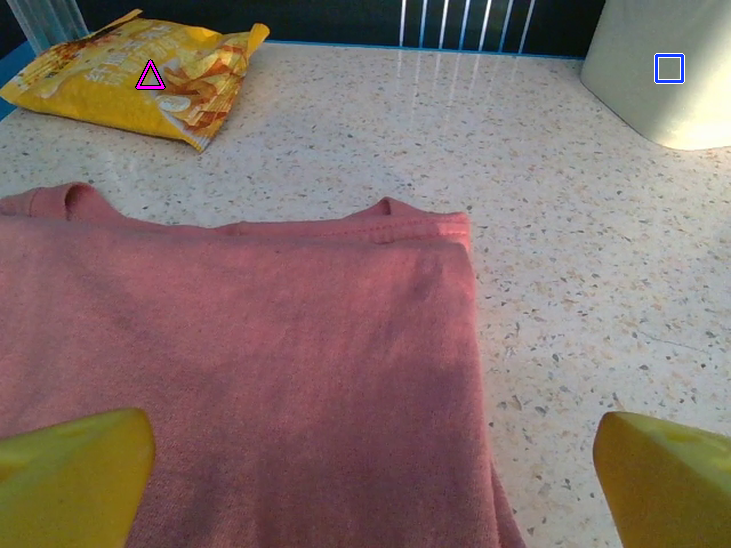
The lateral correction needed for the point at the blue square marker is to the right.
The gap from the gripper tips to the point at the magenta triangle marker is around 29.5 cm.
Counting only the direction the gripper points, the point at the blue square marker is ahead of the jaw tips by 23.4 cm.
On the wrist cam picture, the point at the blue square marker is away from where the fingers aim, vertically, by 6.2 cm up.
